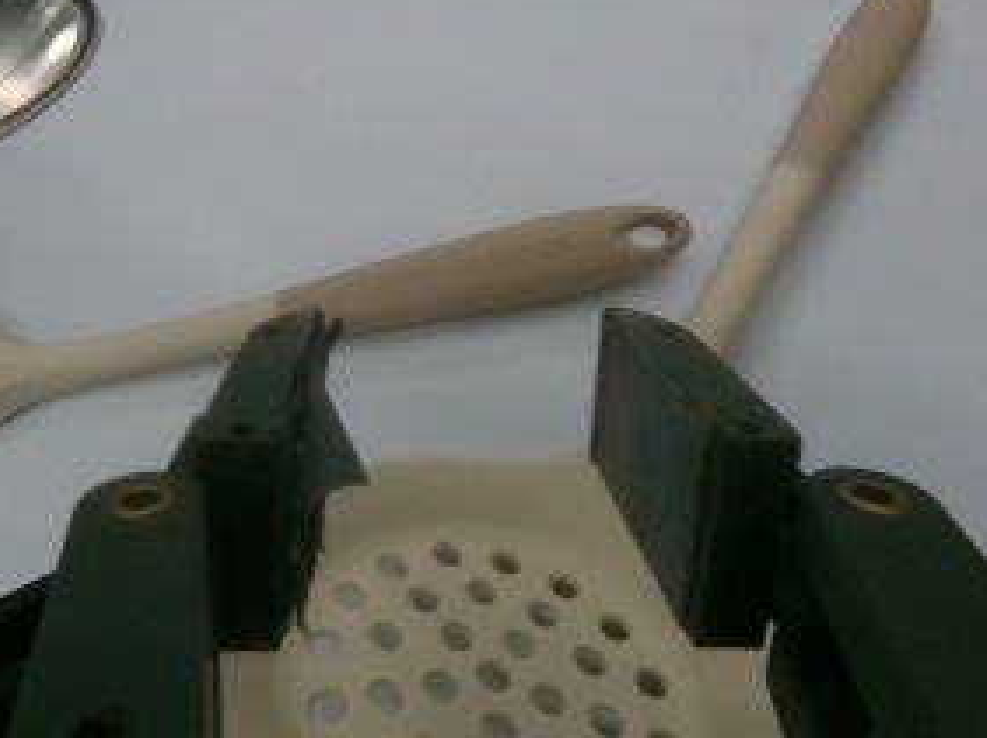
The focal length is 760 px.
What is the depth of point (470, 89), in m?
0.281
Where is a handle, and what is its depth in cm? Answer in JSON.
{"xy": [883, 29], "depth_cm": 23.9}
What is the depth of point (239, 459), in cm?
7.4
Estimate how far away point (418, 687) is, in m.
0.135
